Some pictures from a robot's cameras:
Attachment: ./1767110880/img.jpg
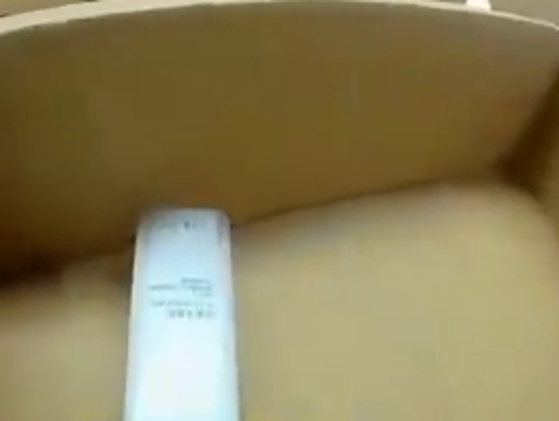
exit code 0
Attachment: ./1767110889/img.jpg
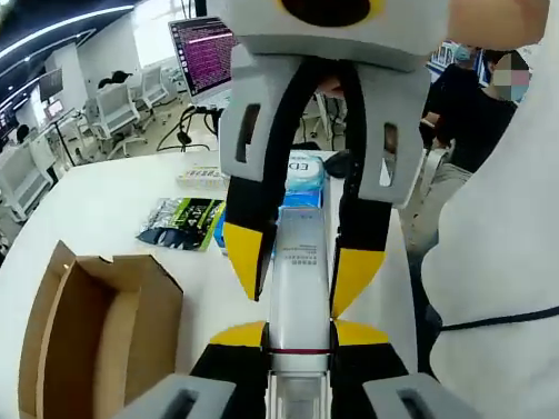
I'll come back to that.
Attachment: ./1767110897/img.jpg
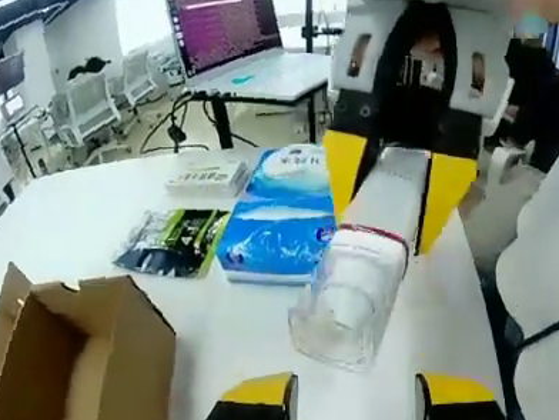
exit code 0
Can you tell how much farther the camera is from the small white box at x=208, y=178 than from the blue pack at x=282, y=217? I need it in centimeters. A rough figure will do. 14
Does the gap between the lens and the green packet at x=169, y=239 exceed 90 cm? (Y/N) N
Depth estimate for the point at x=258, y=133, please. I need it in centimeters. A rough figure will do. 245
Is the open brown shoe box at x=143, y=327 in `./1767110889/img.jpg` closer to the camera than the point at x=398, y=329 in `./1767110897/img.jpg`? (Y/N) Y
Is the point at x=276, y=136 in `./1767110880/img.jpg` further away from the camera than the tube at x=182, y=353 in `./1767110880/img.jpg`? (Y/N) Y
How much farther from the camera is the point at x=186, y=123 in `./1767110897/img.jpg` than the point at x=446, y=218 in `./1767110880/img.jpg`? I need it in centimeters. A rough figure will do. 285
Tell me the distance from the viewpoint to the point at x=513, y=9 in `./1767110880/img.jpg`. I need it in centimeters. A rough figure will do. 21
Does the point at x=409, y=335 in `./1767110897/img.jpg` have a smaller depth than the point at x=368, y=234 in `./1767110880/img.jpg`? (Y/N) N
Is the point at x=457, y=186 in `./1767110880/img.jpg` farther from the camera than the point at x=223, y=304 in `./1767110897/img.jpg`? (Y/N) N
